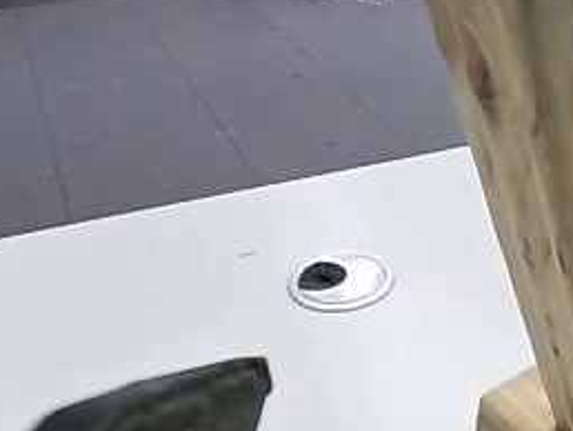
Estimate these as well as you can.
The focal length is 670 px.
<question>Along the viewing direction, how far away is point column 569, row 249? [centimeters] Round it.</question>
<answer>18 cm.</answer>
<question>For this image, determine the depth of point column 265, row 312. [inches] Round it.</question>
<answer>15 in.</answer>
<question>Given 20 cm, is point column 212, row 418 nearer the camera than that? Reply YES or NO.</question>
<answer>YES.</answer>
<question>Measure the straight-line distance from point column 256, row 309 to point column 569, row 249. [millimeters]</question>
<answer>236 mm.</answer>
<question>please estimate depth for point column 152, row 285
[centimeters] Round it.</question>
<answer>42 cm.</answer>
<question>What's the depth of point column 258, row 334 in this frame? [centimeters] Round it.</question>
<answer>37 cm.</answer>
